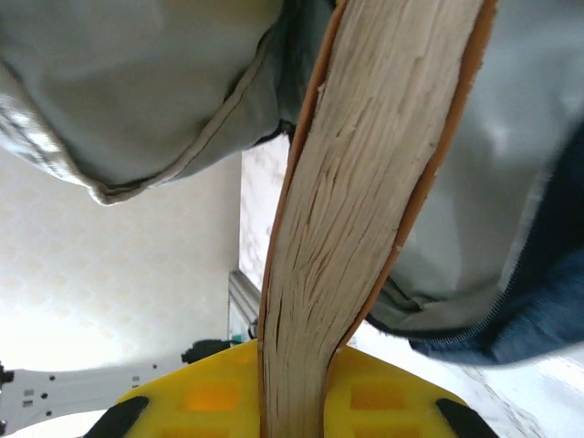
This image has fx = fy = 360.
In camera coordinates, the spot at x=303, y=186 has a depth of six centimetres.
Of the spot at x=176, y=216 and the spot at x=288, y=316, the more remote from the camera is the spot at x=176, y=216.
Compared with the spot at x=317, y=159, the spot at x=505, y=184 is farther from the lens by thirteen centimetres.
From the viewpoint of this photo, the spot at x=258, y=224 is sixty-three centimetres away.
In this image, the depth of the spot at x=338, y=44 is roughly six centimetres.
